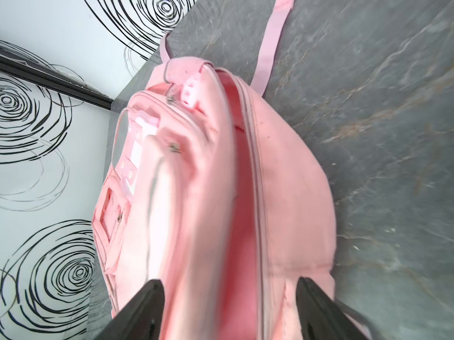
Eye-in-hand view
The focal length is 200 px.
(1) Compared with the pink buckle at pixel 188,94, does the pink strap at pixel 273,38 have more room between it and the photo's top edge?
Solution: No
(2) To tow the pink buckle at pixel 188,94 farther from the pink strap at pixel 273,38, which way should the robot drag it, right or left?
Solution: Left
(3) If the pink buckle at pixel 188,94 and the pink strap at pixel 273,38 exchange spots in this image, where does the pink strap at pixel 273,38 sit relative to the pink buckle at pixel 188,94, left or right?
Solution: Left
